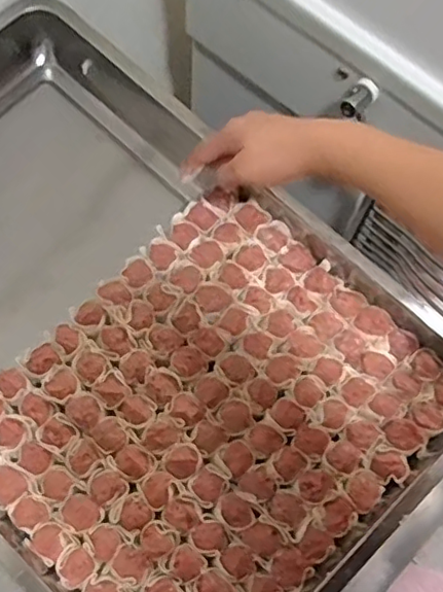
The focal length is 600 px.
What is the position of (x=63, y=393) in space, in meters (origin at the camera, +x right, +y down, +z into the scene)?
(-0.133, 0.084, 0.493)

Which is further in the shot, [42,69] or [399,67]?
[42,69]

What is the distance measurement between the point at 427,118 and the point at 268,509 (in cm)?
38.3

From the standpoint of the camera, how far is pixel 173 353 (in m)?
0.52

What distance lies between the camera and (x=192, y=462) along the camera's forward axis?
476 mm

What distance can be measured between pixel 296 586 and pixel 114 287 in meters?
0.30

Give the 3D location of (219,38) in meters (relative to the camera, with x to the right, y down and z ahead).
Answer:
(-0.006, -0.273, 0.742)

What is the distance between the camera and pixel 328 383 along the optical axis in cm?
51.6

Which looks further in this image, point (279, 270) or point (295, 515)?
point (279, 270)

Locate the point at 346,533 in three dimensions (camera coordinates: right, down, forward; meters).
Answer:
(0.101, 0.192, 0.464)

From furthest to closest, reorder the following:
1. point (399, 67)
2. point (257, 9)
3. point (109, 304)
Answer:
point (257, 9)
point (399, 67)
point (109, 304)

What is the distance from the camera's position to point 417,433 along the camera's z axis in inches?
19.51

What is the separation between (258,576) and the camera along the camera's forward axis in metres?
0.44

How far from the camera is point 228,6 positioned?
699 mm

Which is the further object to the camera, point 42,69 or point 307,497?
point 42,69

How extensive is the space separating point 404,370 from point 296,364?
9.1 centimetres

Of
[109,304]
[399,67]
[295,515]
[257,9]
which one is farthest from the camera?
[257,9]

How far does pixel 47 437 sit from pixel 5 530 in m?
0.08

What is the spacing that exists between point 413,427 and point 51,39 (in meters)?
0.51

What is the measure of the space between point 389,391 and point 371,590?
16.7 cm

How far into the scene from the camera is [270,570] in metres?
0.44

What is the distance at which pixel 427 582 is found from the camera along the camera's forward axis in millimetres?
1194

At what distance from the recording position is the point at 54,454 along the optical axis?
0.47m
